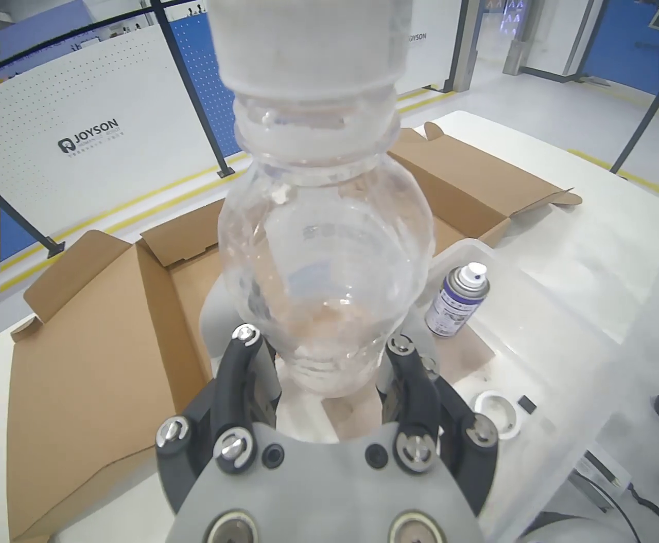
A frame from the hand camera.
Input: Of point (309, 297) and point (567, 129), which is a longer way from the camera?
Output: Farther: point (567, 129)
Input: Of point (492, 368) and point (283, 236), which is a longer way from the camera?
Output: Farther: point (492, 368)
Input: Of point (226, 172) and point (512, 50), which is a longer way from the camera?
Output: Farther: point (512, 50)
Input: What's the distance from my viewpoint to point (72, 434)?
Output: 25.1 centimeters from the camera.
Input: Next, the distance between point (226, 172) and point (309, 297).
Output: Around 247.8 centimeters.
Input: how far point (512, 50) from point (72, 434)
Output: Close to 489.4 centimeters.
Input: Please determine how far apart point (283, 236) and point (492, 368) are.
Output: The distance is about 32.6 centimeters.
